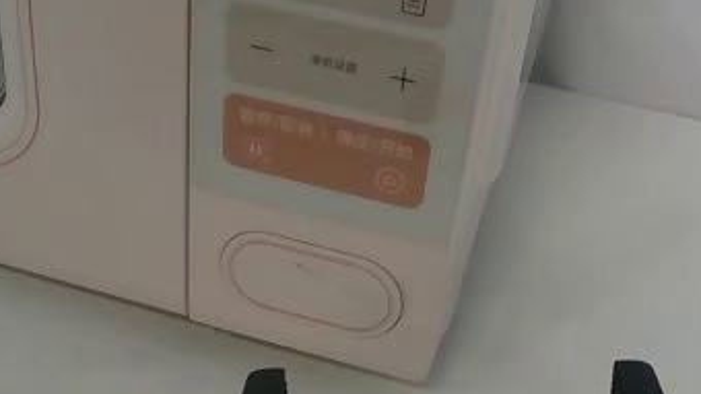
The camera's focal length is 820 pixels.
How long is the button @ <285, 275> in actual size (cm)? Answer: 5.6
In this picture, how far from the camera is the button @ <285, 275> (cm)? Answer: 24.6
